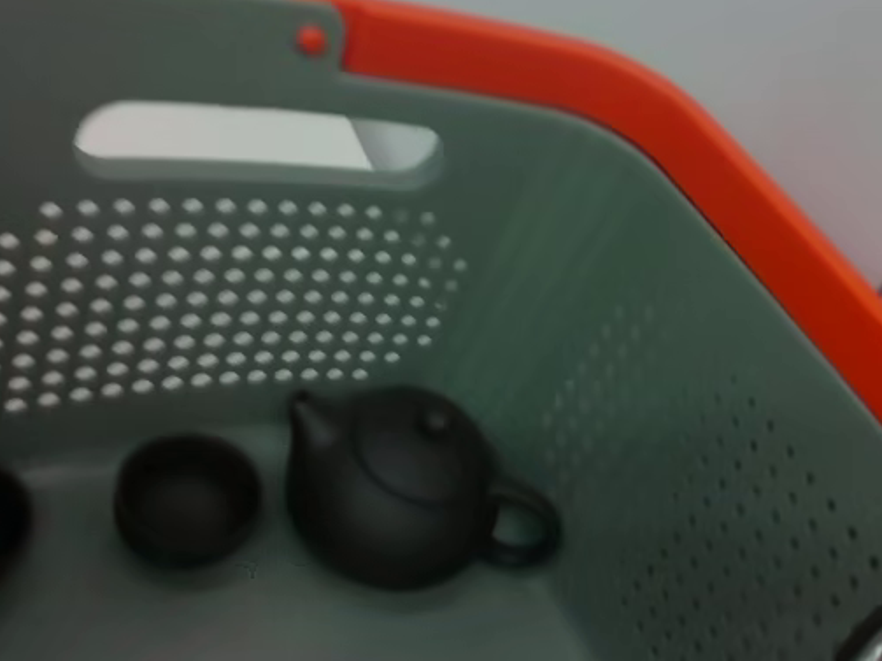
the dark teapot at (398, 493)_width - 7.9 cm
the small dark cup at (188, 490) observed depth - 36.6 cm
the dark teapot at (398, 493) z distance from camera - 36.5 cm
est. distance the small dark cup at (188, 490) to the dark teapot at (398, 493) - 7.2 cm
